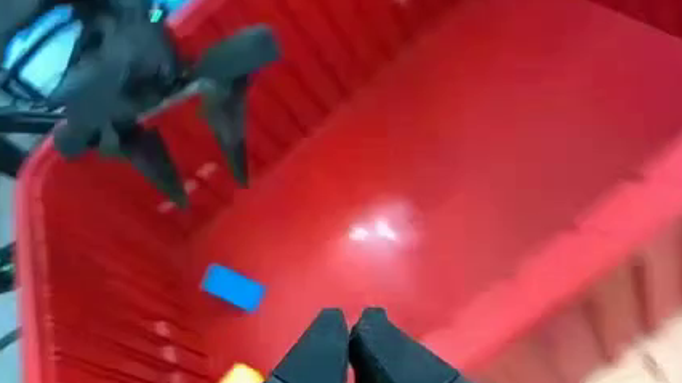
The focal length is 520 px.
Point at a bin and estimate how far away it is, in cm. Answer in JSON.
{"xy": [537, 135], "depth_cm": 45.9}
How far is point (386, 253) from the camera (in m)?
0.490
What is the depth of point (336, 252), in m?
0.521
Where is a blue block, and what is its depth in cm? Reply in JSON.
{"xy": [223, 284], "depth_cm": 55.0}
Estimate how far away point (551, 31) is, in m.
0.500
